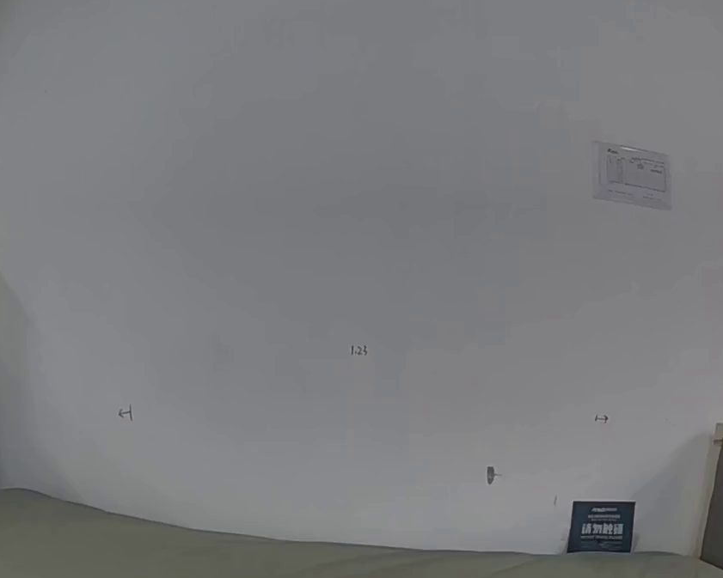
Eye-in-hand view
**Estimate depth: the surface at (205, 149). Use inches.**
I'd say 49.9 inches.

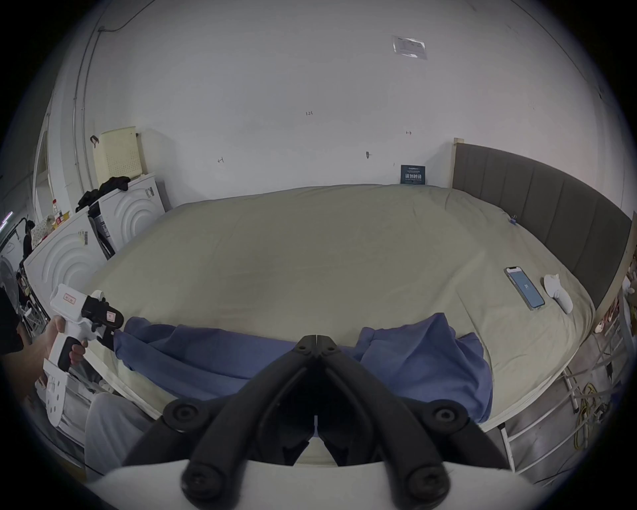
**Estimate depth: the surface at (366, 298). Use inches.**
I'd say 13.1 inches.

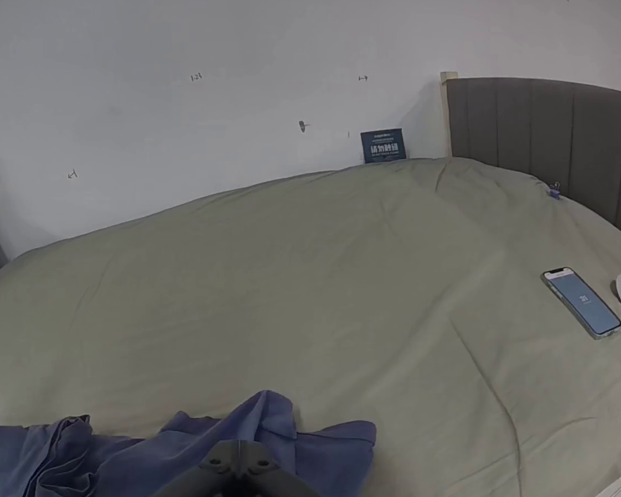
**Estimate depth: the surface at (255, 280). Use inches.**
I'd say 19.7 inches.

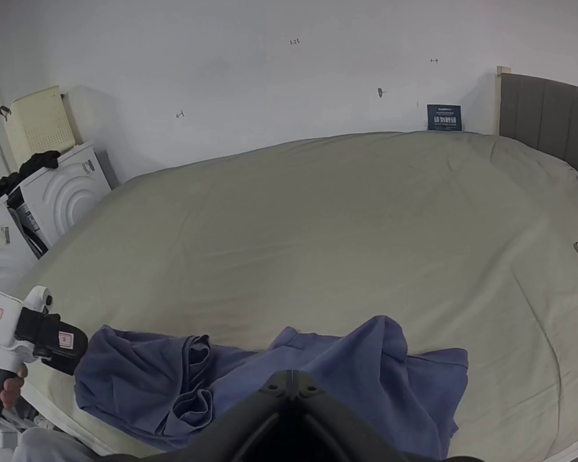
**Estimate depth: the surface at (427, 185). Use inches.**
I'd say 19.9 inches.

